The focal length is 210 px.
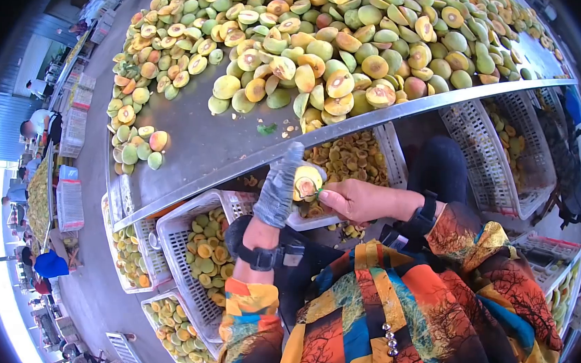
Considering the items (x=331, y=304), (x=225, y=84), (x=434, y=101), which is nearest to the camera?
(x=331, y=304)

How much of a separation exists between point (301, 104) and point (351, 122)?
4.16 inches

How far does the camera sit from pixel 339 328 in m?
0.207

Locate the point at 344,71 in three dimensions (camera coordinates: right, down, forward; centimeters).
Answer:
(9.9, -20.7, 34.8)

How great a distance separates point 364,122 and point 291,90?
0.195 metres

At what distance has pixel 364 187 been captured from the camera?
11.12 inches

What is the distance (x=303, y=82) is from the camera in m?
0.375

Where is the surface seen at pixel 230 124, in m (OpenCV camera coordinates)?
(-0.149, -0.143, 0.495)

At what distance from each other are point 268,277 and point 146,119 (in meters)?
0.682

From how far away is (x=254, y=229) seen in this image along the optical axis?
11.83 inches

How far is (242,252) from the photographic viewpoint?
30.2 cm

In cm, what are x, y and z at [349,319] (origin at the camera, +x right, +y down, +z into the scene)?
(7.4, 17.3, 21.8)

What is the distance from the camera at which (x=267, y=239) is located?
1.000 ft

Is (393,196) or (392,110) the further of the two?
(392,110)

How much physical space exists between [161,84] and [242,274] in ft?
2.110

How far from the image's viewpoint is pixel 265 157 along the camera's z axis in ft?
1.327

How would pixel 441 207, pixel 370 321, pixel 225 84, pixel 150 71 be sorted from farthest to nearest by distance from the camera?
pixel 150 71 → pixel 225 84 → pixel 441 207 → pixel 370 321

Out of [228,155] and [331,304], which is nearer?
[331,304]

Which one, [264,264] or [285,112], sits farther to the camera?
[285,112]

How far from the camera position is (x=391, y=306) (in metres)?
0.200

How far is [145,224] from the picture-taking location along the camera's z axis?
2.571ft

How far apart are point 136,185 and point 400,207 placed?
75.4 centimetres

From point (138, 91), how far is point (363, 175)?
0.844 m
